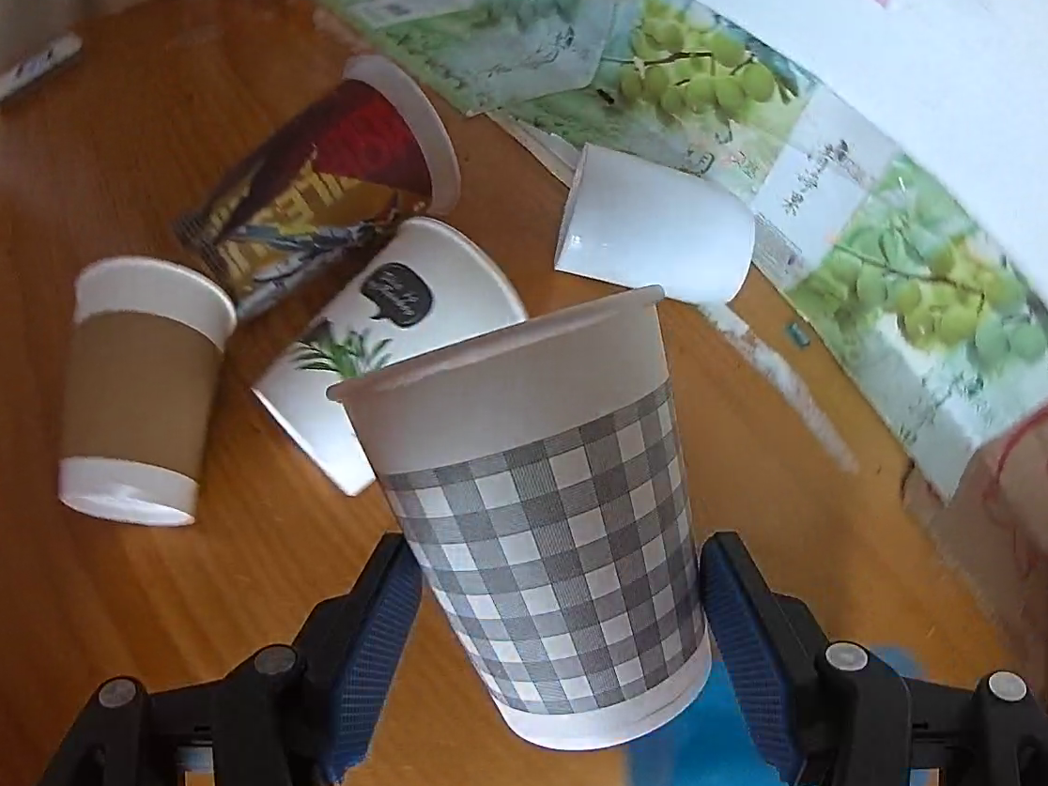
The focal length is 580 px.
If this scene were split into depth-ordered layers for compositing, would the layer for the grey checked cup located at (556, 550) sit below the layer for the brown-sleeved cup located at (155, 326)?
No

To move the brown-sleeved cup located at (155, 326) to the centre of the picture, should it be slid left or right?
Right

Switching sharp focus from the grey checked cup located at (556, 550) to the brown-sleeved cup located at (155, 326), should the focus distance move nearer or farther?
Farther

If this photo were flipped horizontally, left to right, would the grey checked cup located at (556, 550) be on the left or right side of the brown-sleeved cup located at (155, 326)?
Left

